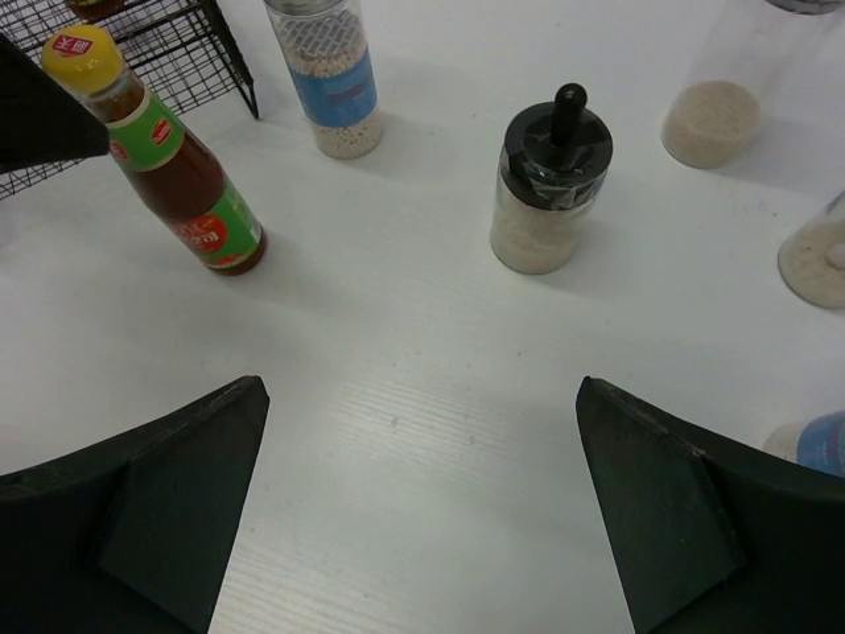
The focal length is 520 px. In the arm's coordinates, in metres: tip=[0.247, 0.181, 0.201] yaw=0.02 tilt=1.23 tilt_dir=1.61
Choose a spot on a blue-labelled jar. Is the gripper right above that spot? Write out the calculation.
Blue-labelled jar: at (321, 33)
Where the gripper would land: (442, 462)
Gap right in the picture: about -0.068 m
Gap up in the picture: about 0.244 m
Picture right, in the arm's axes = (cos(yaw), sin(yaw)) = (cos(0.02), sin(0.02)) = (1.000, 0.020)
Picture up, in the arm's axes = (-sin(yaw), cos(yaw)) = (-0.020, 1.000)
Move = gap right * picture right + gap up * picture up = -0.068 * (1.000, 0.020) + 0.244 * (-0.020, 1.000) = (-0.073, 0.243) m
Target = tip + move = (0.247, 0.181) + (-0.073, 0.243) = (0.174, 0.424) m
Length of the move = sqrt((-0.073)^2 + 0.243^2) = 0.254 m
Lined up (within 0.02 m)? 0.254 >= 0.02, so no
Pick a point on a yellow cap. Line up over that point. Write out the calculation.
Yellow cap: at (81, 56)
Where the gripper would land: (442, 462)
Gap right in the picture: about -0.153 m
Gap up in the picture: about 0.156 m
Picture right, in the arm's axes = (cos(yaw), sin(yaw)) = (cos(0.02), sin(0.02)) = (1.000, 0.020)
Picture up, in the arm's axes = (-sin(yaw), cos(yaw)) = (-0.020, 1.000)
Move = gap right * picture right + gap up * picture up = -0.153 * (1.000, 0.020) + 0.156 * (-0.020, 1.000) = (-0.156, 0.153) m
Target = tip + move = (0.247, 0.181) + (-0.156, 0.153) = (0.091, 0.334) m
Length of the move = sqrt((-0.156)^2 + 0.153^2) = 0.219 m
Lined up to begin with (within 0.02 m)? 0.219 >= 0.02, so no
